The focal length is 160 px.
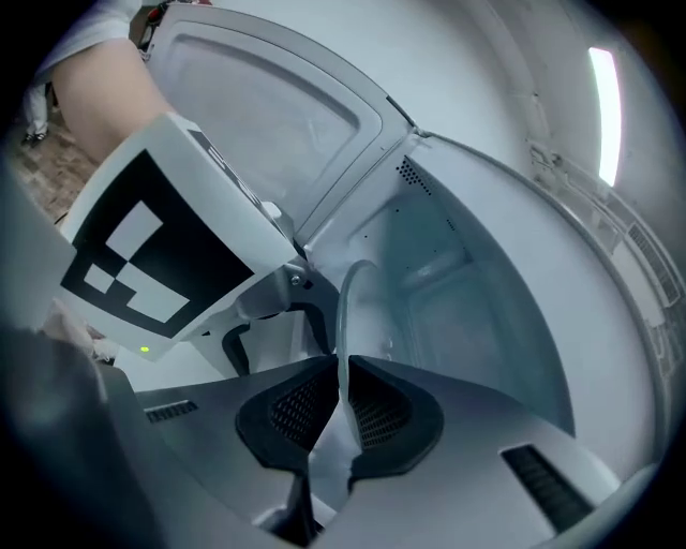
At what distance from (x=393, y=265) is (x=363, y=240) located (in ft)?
0.303

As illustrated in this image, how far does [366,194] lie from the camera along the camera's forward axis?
0.182 meters

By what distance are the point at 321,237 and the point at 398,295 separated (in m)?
0.218

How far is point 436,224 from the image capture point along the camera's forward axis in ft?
0.722

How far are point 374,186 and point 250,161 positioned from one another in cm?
15.9

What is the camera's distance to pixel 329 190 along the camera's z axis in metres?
0.187

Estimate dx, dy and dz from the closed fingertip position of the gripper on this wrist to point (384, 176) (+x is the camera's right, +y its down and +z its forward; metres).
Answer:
(0.051, -0.162, 0.056)

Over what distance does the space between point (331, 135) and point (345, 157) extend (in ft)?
0.090

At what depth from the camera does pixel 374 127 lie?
128 mm

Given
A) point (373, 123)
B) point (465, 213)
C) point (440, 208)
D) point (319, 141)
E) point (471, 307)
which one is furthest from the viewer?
point (471, 307)

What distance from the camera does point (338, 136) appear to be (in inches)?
5.55

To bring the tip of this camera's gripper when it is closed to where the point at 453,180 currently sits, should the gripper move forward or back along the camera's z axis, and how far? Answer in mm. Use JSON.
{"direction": "back", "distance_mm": 25}

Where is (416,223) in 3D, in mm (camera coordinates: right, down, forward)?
(110, -77, 231)

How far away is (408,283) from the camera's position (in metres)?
0.346

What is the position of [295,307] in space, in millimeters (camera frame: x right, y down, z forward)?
(-38, 26, 121)

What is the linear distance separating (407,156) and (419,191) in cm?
5.0

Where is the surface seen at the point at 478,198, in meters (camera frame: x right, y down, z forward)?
(0.069, -0.038, 0.065)

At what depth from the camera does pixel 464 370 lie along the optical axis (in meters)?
0.222

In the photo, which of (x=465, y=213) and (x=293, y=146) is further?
(x=293, y=146)

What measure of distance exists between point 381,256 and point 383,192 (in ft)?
0.444

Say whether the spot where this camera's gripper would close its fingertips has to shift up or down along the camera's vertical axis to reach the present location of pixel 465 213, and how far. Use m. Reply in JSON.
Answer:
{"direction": "up", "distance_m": 0.086}

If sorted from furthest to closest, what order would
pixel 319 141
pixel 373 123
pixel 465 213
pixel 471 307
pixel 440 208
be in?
pixel 471 307 → pixel 440 208 → pixel 319 141 → pixel 373 123 → pixel 465 213

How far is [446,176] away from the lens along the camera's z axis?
0.088 m

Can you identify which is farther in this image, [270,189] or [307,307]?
[270,189]

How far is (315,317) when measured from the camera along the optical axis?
0.139m

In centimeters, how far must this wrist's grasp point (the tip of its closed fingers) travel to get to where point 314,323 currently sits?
4.3

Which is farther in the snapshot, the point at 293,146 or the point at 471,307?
the point at 471,307
